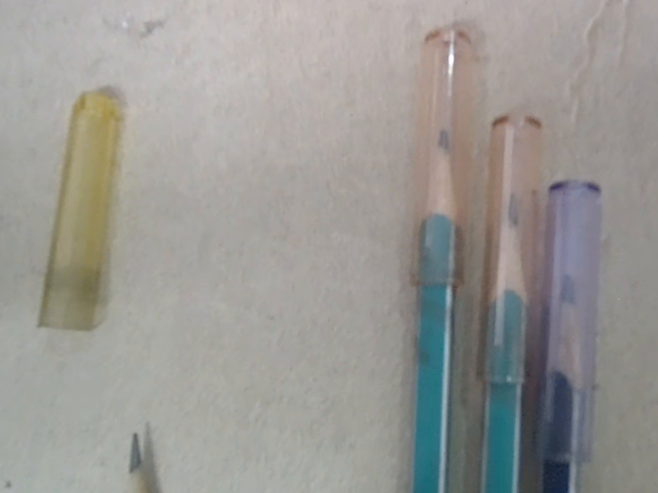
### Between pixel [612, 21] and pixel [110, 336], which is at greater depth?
pixel [110, 336]

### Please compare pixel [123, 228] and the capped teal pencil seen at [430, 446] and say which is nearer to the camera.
the capped teal pencil seen at [430, 446]

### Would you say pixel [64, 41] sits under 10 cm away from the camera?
no

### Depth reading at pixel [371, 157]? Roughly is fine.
13 cm

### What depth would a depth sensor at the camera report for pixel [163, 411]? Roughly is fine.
13 cm

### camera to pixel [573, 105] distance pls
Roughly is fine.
12 cm

